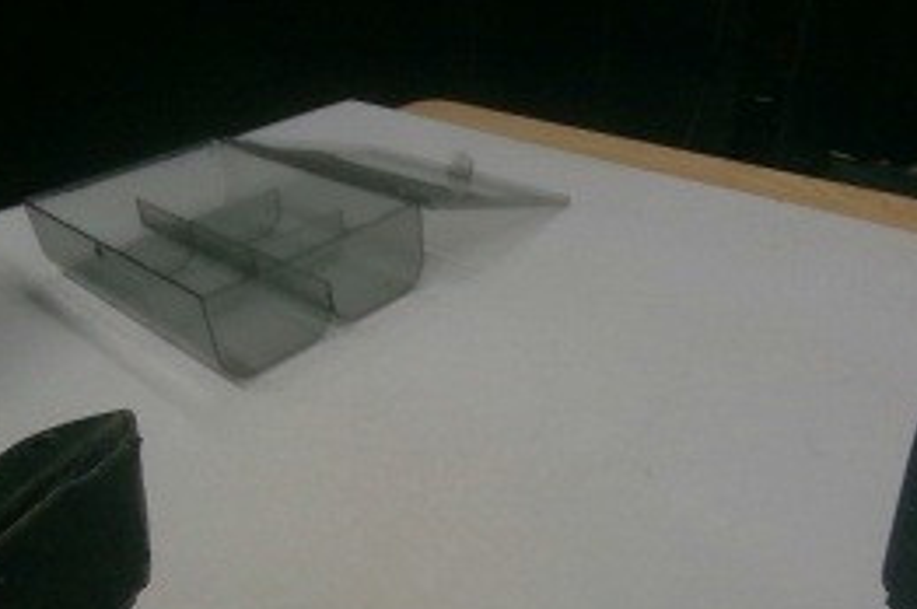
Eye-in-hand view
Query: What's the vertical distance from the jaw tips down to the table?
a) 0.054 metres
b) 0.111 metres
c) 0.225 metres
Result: b
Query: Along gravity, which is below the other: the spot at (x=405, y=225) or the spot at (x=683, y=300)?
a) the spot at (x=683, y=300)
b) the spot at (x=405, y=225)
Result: a
